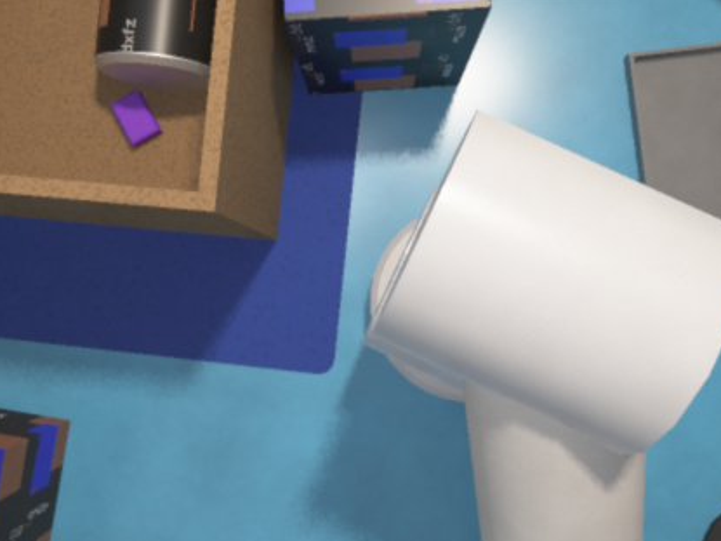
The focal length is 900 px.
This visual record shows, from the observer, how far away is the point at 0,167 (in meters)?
0.560

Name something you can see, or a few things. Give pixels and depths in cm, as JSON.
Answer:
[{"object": "block", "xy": [136, 119], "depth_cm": 54.7}]

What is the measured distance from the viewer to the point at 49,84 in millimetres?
561

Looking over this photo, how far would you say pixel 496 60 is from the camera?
1.838 ft

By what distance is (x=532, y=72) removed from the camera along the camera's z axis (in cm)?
56.0

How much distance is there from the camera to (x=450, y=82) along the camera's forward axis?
54.9 centimetres
